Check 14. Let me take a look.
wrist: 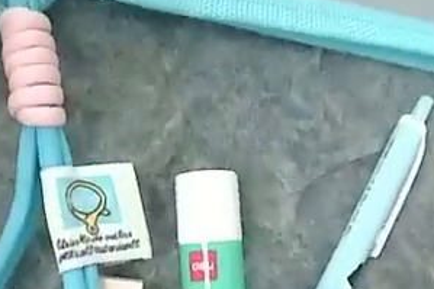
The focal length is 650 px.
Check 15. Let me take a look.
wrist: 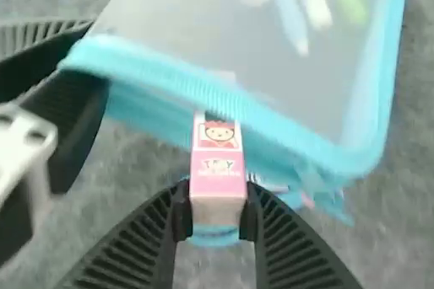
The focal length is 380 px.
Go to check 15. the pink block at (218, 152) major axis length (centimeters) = 4
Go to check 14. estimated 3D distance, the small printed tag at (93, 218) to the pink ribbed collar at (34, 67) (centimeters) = 5
